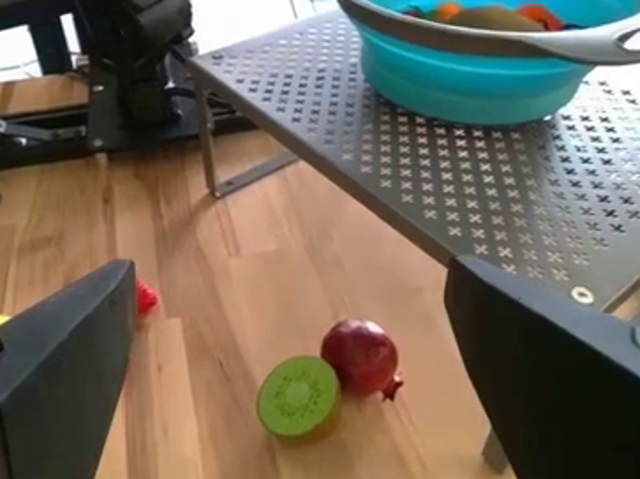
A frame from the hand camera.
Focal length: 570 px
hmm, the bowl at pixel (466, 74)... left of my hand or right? Right.
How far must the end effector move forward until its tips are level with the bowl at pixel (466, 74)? 8.2 in.
